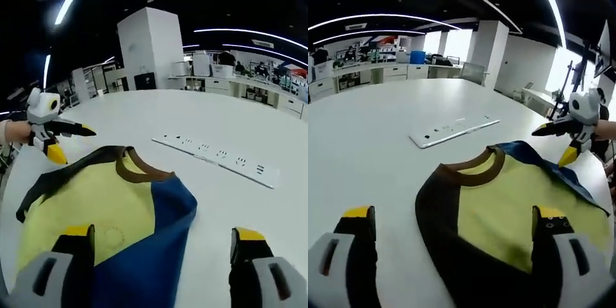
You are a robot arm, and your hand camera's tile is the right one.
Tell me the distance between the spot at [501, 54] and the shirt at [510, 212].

Approx. 466.9 cm

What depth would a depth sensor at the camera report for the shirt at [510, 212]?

Approx. 18.3 cm

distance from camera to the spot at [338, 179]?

Approx. 15.2 cm

